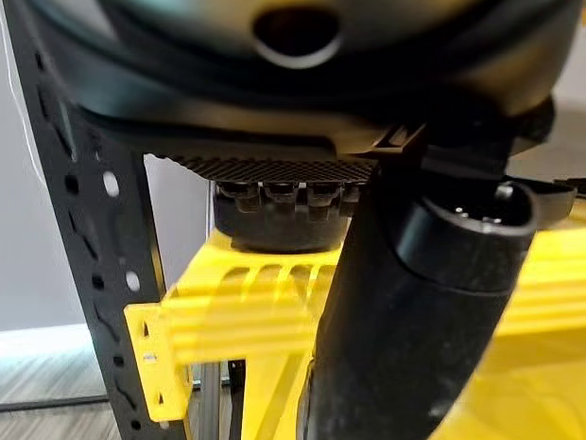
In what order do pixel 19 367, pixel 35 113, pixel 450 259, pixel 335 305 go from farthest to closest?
pixel 19 367, pixel 35 113, pixel 335 305, pixel 450 259

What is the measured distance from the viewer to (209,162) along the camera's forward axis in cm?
7.9

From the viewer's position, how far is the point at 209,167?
8.2 centimetres

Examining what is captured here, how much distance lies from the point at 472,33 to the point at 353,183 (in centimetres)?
5.8

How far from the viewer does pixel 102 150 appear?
0.640 ft

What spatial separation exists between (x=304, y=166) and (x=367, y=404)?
0.065 metres

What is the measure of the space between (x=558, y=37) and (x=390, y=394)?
3.16 inches

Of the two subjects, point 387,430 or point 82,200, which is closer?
point 387,430

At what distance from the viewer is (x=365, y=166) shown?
75 mm

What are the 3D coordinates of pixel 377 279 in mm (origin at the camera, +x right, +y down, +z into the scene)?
(20, 14, 65)

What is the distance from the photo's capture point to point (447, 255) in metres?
0.056

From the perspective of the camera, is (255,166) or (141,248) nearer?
(255,166)

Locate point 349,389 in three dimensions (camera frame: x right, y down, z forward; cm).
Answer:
(1.5, 4.5, 7.5)

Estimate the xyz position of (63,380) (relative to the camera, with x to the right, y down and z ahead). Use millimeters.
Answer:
(-682, 480, 867)

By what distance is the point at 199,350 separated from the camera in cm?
22.3

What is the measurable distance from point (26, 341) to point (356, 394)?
139.3 centimetres

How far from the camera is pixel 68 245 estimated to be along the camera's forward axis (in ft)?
0.690

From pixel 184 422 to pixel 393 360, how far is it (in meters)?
0.259

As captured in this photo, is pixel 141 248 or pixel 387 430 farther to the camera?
pixel 141 248

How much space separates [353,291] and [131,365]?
23.4cm

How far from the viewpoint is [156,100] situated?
0.169 feet

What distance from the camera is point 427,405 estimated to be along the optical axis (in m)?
0.068

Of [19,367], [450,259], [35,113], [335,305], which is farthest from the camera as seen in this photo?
[19,367]
